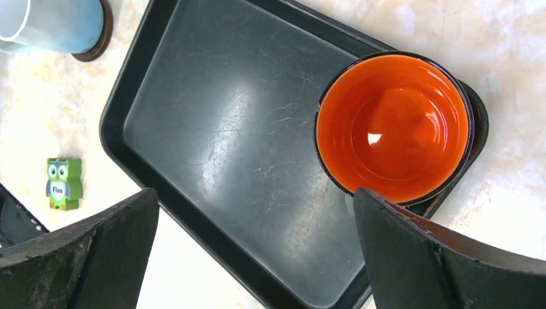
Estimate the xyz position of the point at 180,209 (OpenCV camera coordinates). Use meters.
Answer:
(-0.099, 0.058, 0.347)

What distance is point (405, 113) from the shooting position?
0.257m

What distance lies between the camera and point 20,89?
19.65 inches

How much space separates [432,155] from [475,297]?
0.201 m

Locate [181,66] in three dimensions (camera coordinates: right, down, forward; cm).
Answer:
(-10.2, -9.8, 36.0)

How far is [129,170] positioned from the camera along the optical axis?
367mm

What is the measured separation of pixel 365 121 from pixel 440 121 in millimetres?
55

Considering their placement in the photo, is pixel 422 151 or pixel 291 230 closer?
pixel 422 151

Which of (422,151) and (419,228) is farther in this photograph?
(422,151)

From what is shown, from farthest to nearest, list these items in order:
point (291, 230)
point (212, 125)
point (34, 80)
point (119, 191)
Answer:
1. point (34, 80)
2. point (119, 191)
3. point (212, 125)
4. point (291, 230)

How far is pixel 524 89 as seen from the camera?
0.764 ft

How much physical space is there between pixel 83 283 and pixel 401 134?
23.6 centimetres

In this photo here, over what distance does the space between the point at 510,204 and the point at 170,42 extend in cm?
35.5

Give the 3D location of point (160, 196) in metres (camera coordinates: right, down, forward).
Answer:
(-0.122, 0.045, 0.351)

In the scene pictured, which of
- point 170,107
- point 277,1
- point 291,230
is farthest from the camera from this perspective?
point 170,107

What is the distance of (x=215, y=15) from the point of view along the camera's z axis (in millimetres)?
340

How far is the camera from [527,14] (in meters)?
0.231

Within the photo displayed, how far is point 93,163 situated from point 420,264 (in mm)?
439

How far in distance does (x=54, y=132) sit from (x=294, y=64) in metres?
0.377

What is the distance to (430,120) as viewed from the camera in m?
0.250

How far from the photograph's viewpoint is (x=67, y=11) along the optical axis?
1.170ft

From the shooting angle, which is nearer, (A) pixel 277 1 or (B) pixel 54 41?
(A) pixel 277 1

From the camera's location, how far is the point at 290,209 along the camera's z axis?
1.012ft
